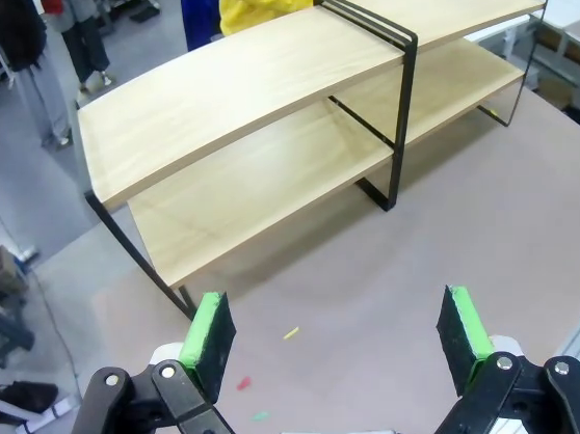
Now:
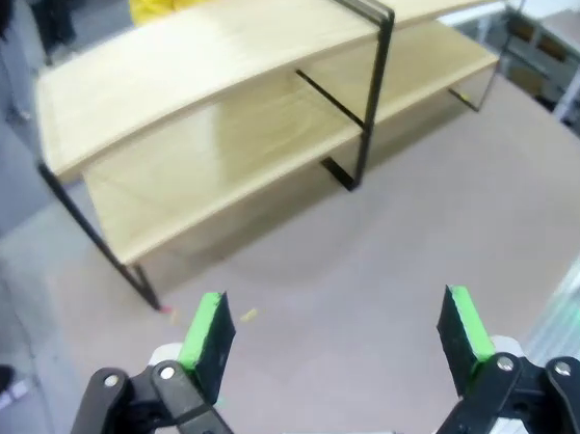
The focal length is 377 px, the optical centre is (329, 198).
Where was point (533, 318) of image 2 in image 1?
[567, 329]
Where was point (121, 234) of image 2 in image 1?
[164, 257]
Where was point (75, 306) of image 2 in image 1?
[118, 326]
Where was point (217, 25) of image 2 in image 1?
[250, 57]
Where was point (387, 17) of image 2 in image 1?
[410, 41]
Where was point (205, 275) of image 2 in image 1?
[246, 295]
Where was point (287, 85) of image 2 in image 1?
[320, 110]
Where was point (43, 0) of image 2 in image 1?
[73, 28]
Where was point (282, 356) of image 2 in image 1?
[321, 372]
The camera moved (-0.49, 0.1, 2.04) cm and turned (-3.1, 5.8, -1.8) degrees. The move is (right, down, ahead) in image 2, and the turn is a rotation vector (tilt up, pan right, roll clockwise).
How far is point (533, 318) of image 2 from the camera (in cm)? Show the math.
Match in image 1: (567, 329)
Lens distortion: too large to triangulate
Estimated depth ≈ 57.7 cm
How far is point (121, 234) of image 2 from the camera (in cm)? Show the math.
Match in image 1: (164, 257)
Lens distortion: too large to triangulate
Estimated depth ≈ 44.2 cm
